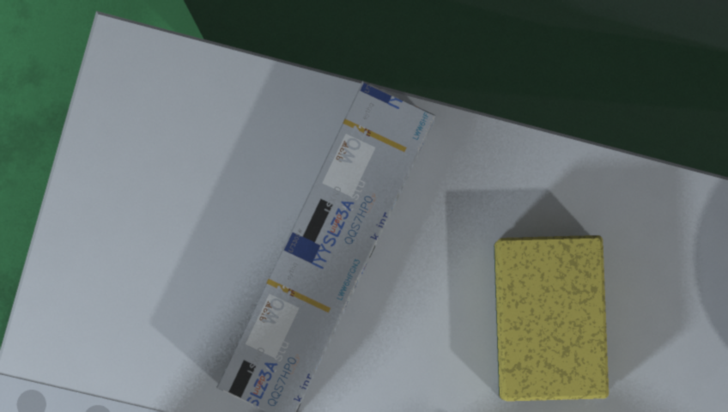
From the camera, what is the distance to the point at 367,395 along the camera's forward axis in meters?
1.030

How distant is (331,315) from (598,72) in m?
0.369

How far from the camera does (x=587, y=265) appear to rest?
100.5 centimetres

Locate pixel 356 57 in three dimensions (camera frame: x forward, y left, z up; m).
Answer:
(1.482, 0.006, 0.125)

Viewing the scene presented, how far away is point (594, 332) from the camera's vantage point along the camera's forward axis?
1002 millimetres

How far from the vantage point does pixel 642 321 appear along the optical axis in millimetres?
1033

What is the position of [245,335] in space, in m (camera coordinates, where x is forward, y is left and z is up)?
(0.994, 0.067, -0.073)

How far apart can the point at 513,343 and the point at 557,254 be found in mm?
57

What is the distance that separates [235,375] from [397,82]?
2.010 feet

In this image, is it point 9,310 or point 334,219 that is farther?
point 9,310

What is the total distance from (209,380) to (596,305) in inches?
8.98

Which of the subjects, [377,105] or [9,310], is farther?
[9,310]

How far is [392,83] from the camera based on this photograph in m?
1.572

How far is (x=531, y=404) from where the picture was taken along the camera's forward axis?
102.9 cm

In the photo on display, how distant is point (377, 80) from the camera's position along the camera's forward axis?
157.6cm

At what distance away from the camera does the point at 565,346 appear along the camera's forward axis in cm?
100.1

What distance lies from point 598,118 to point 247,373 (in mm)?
563

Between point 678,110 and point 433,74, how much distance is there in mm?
225

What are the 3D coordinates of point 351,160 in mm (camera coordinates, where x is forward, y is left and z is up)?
(1002, 7, 26)

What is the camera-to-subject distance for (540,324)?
100.2cm
